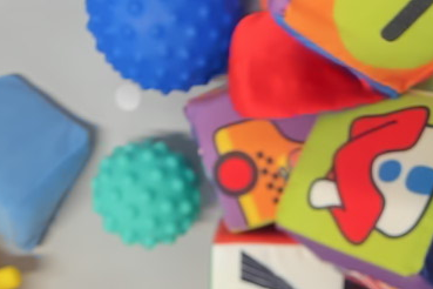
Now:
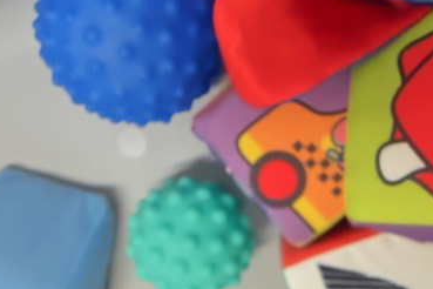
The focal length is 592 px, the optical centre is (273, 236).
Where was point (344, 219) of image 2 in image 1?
[273, 223]
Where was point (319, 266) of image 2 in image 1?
[242, 252]
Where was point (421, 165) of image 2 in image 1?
[338, 202]
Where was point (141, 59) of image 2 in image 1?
[165, 41]
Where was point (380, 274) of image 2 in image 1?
[285, 275]
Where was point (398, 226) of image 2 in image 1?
[307, 239]
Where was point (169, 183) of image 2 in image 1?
[147, 142]
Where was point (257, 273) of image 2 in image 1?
[190, 241]
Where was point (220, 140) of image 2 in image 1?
[202, 126]
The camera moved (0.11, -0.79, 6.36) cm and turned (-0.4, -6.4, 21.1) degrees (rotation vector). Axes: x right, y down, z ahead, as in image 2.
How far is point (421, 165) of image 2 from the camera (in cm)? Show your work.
Same point in image 1: (338, 202)
Lens distortion: small
With the camera's turn undone = (338, 202) rotated by (0.4, 6.4, -21.1) degrees = (387, 164)
Parallax in x = 387 − 421 = -34 px
Pixels from centre = 387 − 273 = 114 px
Depth = (focal length × move right − pixels from centre × move ahead) / parallax = (592 × 0.11 − 114 × 6.36) / (-34) = (65.12 − 725.04) / (-34) = -659.92 / (-34) = 19.4 cm
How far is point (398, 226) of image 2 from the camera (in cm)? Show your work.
Same point in image 1: (307, 239)
Lens distortion: small
With the camera's turn undone = (307, 239) rotated by (0.4, 6.4, -21.1) degrees = (371, 210)
Parallax in x = 371 − 398 = -27 px
Pixels from centre = 371 − 273 = 98 px
Depth = (focal length × move right − pixels from centre × move ahead) / parallax = (592 × 0.11 − 98 × 6.36) / (-27) = (65.12 − 623.28) / (-27) = -558.16 / (-27) = 20.7 cm
